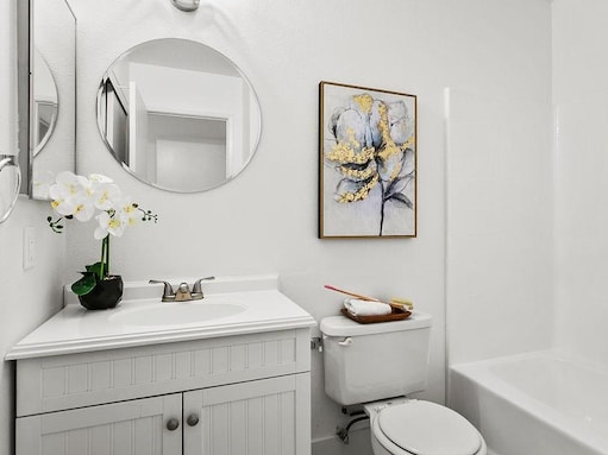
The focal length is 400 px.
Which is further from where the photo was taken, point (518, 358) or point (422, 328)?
point (518, 358)

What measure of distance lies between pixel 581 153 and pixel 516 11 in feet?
2.92

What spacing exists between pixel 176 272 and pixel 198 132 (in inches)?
22.7

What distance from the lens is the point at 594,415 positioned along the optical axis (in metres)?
1.84

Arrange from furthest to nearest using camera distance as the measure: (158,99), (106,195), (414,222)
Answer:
1. (414,222)
2. (158,99)
3. (106,195)

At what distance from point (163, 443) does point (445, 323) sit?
1450 millimetres

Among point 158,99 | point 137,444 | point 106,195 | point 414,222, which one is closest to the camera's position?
point 137,444

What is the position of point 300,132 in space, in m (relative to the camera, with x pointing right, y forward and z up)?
(-0.01, 1.80, 0.43)

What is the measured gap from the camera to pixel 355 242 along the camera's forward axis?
6.22 feet

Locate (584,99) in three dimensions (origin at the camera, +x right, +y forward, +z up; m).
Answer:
(1.53, 2.07, 0.70)

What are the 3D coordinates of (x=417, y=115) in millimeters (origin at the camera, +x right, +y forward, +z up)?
(576, 1989, 566)

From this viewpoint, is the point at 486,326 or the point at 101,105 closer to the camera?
the point at 101,105

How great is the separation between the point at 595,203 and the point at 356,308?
1.43 m

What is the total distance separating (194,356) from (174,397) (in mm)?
121

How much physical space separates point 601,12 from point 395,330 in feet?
6.48

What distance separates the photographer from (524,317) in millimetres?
2165

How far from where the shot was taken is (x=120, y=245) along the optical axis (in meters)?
1.59

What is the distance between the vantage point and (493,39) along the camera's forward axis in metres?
2.15

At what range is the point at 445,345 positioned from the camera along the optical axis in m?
2.03

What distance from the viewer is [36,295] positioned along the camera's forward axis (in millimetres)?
1253

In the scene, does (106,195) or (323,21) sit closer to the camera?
(106,195)

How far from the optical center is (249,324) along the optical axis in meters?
1.21

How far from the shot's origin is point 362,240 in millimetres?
1906
